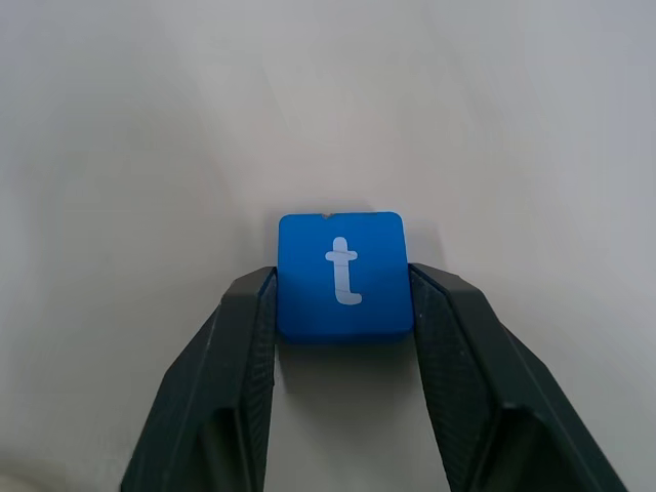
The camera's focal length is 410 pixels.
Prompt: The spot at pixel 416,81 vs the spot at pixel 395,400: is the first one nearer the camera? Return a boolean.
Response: False

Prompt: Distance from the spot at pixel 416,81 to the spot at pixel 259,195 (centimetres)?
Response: 7.1

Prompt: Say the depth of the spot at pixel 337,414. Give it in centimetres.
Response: 9.6

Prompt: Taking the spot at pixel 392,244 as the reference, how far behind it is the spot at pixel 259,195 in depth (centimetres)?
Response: 2.8

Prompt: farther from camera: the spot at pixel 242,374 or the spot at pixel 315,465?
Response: spot at pixel 315,465

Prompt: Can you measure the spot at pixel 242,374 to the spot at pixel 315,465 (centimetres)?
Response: 4.2

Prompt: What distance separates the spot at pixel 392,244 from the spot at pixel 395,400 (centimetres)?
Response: 3.8

